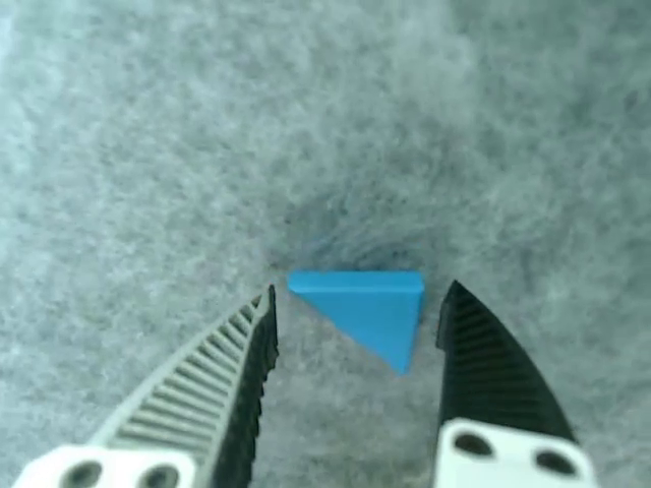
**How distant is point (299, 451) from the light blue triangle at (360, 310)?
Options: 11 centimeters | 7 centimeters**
7 centimeters

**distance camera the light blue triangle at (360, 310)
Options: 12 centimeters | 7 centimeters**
12 centimeters

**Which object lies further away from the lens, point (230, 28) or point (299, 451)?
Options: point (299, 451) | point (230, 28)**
point (299, 451)

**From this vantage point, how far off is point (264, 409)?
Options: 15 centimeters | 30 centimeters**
15 centimeters

